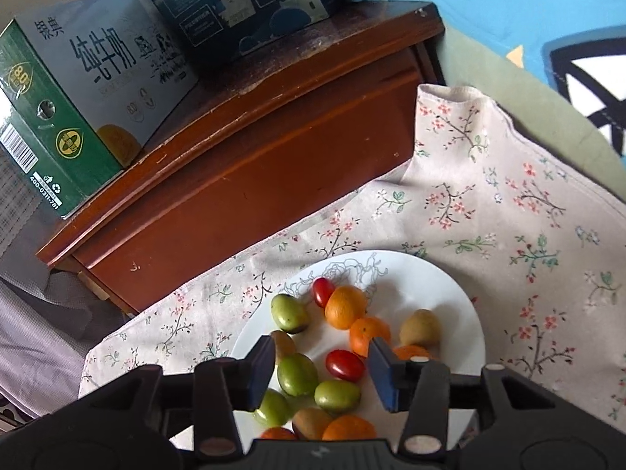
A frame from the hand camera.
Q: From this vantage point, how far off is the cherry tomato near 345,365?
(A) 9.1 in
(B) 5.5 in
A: A
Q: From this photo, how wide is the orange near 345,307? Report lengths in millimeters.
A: 28 mm.
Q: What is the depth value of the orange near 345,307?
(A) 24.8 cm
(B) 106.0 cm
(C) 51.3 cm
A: A
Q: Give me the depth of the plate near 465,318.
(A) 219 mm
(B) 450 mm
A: A
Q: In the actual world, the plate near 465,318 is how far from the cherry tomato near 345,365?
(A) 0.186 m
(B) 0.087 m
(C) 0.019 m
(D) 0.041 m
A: B
